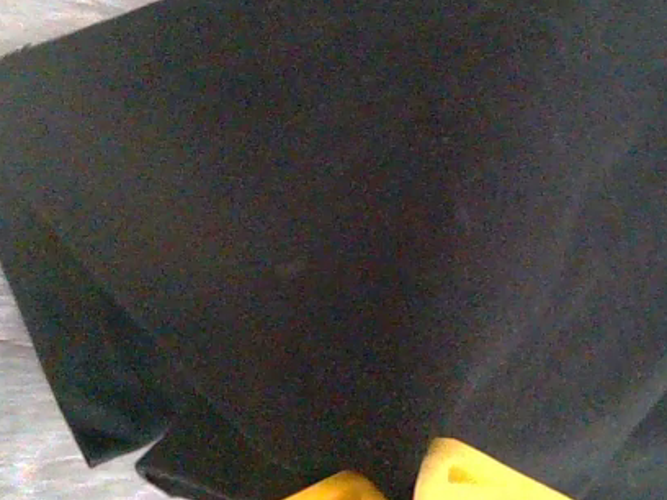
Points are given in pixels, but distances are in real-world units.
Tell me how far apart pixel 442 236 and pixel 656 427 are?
0.139m

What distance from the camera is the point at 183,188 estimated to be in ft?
0.590

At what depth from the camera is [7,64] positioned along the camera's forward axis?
6.56 inches

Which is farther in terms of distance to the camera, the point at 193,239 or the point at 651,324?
the point at 651,324

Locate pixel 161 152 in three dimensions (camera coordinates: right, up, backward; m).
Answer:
(-0.046, 0.026, -0.178)

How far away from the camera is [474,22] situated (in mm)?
201

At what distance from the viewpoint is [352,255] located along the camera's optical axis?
0.188 metres

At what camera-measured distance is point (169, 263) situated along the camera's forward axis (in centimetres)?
17.9

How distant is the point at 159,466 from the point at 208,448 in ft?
0.040

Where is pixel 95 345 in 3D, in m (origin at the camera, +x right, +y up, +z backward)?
(-0.063, -0.025, -0.177)

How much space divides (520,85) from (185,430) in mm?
146

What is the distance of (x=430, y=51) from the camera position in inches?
7.75

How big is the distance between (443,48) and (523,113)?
1.36 inches

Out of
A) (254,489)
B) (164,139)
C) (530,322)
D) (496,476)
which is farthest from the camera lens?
(530,322)

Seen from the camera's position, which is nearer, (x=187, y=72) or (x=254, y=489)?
(x=254, y=489)

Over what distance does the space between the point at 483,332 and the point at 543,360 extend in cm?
3.4

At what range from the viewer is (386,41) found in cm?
19.5

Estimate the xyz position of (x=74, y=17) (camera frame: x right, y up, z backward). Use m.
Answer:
(-0.067, 0.060, -0.172)

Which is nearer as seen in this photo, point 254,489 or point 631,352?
point 254,489

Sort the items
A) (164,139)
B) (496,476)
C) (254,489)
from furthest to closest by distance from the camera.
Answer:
1. (164,139)
2. (254,489)
3. (496,476)

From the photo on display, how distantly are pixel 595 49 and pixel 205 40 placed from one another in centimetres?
13.4

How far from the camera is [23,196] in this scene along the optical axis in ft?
0.561

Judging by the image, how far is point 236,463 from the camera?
6.33 inches
